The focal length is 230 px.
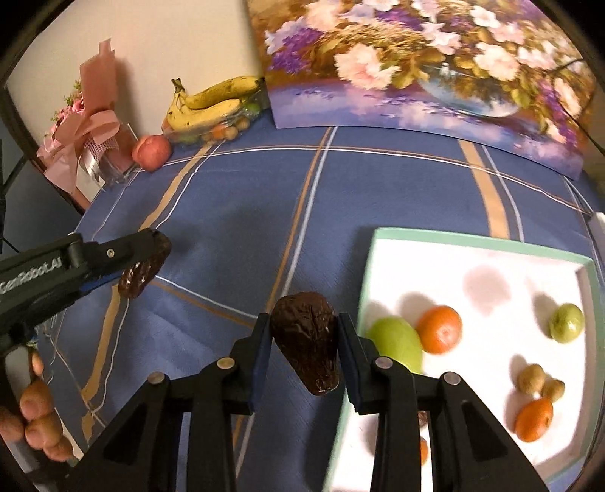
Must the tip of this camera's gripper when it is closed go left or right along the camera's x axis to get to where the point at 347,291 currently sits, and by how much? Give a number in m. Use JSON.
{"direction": "right", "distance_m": 0.037}

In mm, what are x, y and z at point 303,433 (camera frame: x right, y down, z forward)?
(2, 130, 139)

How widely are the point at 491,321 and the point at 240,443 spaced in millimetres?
231

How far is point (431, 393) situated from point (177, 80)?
1.881 ft

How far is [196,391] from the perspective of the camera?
0.06 meters

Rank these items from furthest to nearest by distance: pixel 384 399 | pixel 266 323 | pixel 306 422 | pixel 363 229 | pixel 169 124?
pixel 169 124
pixel 363 229
pixel 306 422
pixel 266 323
pixel 384 399

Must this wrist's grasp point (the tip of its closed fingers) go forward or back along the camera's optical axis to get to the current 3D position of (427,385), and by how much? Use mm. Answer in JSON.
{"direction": "back", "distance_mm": 62}

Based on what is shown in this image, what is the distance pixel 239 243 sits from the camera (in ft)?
0.77

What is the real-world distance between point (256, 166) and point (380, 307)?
0.24m

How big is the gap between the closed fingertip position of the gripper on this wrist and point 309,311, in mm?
21

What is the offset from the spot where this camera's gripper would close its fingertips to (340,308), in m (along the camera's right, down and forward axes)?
(0.030, 0.003, 0.053)

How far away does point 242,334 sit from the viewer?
18.8 cm

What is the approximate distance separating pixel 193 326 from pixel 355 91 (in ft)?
1.18

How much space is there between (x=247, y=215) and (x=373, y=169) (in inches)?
6.07

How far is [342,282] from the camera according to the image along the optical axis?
19.3 cm

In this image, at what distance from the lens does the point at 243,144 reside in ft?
1.11

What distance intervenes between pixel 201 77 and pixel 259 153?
275 mm

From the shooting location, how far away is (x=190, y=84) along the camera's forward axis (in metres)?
0.35

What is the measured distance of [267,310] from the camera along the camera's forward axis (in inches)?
7.68

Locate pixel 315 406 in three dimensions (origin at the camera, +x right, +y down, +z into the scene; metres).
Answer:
(0.010, 0.109, 0.149)

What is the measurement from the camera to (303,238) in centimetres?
22.1

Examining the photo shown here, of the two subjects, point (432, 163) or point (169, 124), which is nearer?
point (432, 163)

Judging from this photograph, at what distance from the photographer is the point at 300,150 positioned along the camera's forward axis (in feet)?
0.96

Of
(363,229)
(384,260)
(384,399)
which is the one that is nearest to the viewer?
(384,399)

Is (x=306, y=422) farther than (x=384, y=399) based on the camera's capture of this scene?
Yes

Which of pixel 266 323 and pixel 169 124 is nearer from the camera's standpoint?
pixel 266 323

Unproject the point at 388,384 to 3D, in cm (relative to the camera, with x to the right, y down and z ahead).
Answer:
(2.9, 4.2, 6.6)
